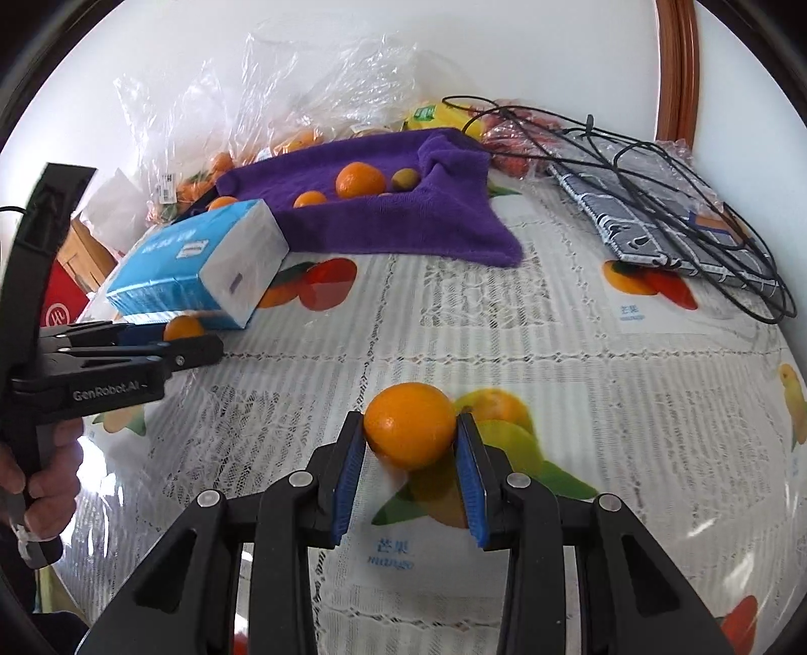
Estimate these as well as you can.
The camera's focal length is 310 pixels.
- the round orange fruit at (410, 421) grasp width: 3.3 centimetres
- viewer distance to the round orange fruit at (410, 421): 10.4 centimetres
